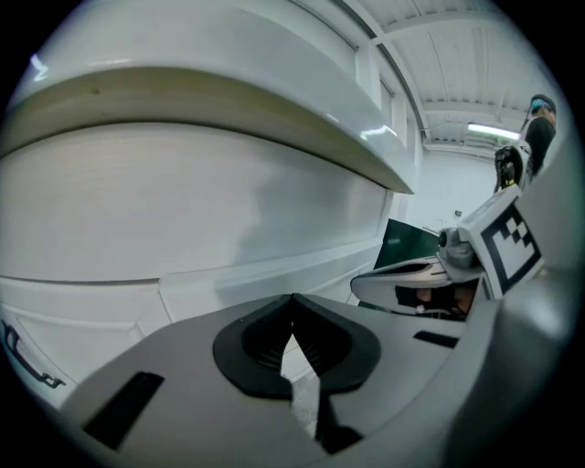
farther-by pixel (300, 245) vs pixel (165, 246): 0.061 metres.
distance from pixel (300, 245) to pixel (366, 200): 0.120 metres.
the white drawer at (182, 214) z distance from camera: 0.062 metres.
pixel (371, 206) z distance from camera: 0.183 metres.
